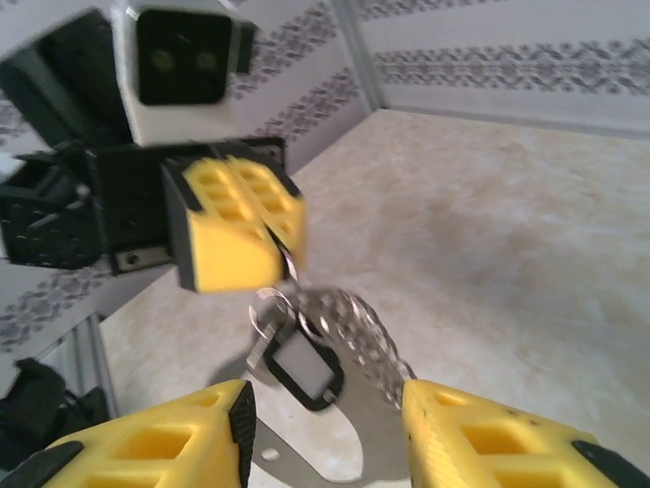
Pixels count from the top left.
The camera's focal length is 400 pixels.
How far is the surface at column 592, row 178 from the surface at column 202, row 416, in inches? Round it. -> 21
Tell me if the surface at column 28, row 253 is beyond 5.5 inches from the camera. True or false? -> True.
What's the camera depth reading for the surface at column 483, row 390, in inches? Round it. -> 14
